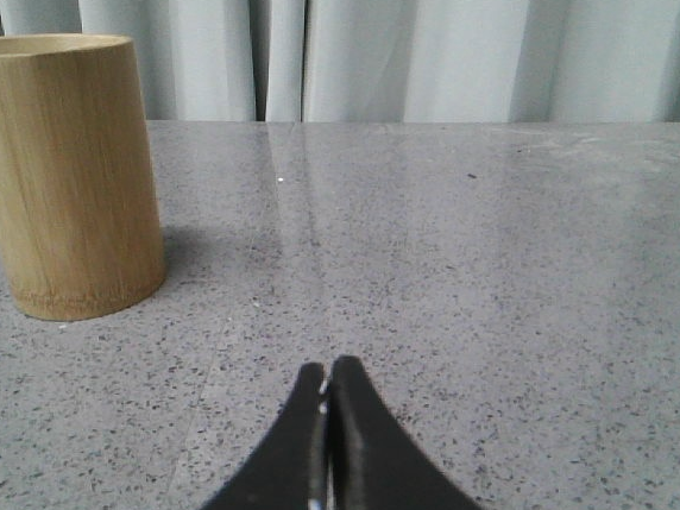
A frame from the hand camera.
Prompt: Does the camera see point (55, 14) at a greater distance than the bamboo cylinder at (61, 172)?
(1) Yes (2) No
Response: 1

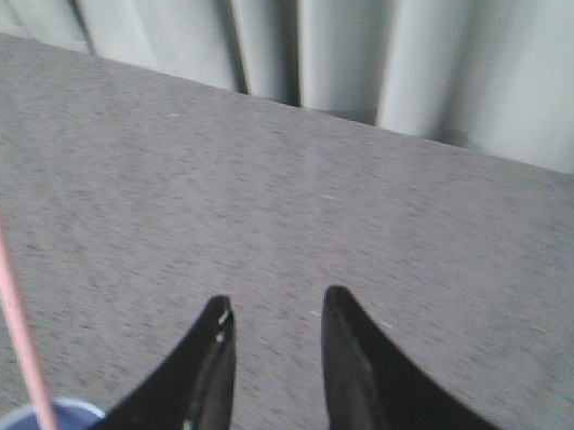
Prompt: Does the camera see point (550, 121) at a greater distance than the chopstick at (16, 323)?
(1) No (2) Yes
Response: 2

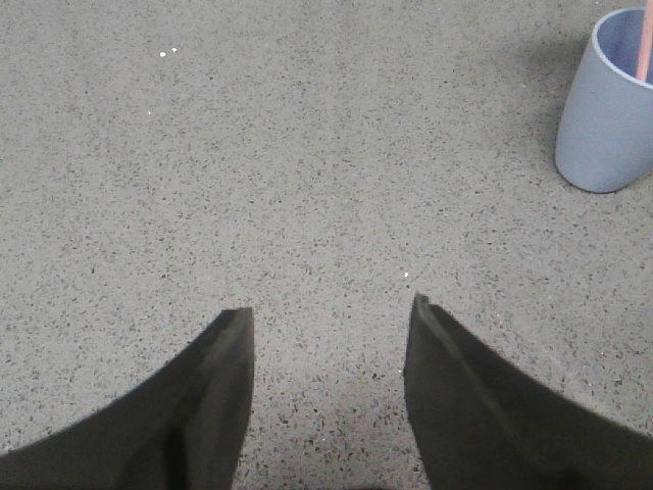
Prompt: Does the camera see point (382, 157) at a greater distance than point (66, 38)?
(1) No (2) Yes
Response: 1

